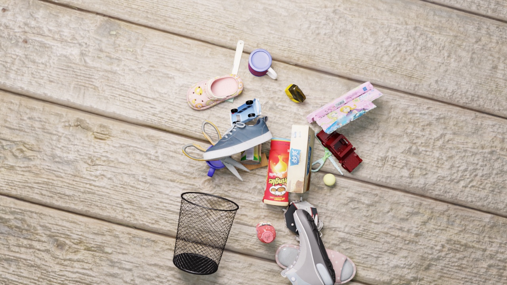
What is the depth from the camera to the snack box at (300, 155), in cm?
115.6
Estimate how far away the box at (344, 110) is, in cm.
117.2
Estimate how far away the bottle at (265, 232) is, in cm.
115.6
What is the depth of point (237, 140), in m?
1.053
